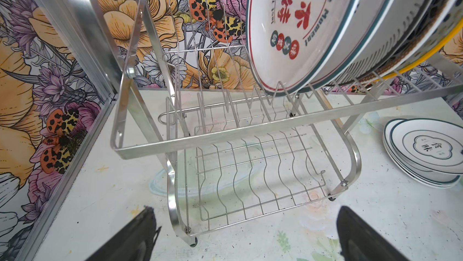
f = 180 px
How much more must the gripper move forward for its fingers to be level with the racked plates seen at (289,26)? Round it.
0.16 m.
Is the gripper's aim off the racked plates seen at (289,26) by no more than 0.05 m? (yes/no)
No.
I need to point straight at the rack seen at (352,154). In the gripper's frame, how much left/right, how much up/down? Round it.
Right: 0.19 m, then down: 0.12 m.
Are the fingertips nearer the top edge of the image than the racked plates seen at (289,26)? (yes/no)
No.
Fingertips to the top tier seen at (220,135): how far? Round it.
0.05 m.
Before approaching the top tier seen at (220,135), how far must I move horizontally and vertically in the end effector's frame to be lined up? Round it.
Left: 0.02 m, then up: 0.02 m.
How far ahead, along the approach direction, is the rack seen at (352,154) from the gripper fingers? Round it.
0.20 m.
